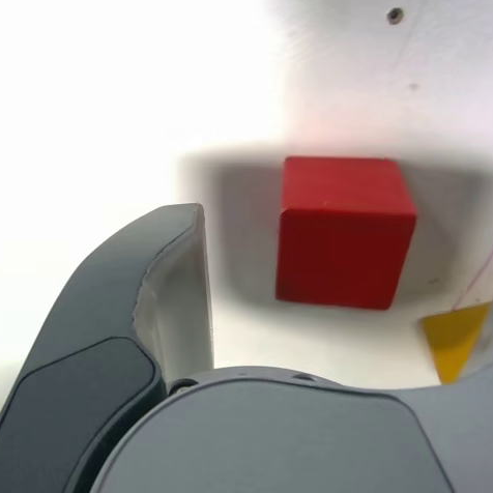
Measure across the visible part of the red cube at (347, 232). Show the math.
True size: about 3.8 cm
Opposite edges: (280, 228), (412, 236)
Apparent size = sqrt((412 - 280)^2 + (236 - 228)^2) = 132 px
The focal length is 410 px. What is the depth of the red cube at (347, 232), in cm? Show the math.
Distance = focal length * true size / apparent size = 410 * 3.8 / 132 = 11.8 cm
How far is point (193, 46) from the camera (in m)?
0.140
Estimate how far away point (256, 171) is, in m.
0.163
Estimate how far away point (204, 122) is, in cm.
15.5
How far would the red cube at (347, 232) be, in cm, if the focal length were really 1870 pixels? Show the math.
Distance = focal length * true size / apparent size = 1870 * 3.8 / 132 = 53.8 cm
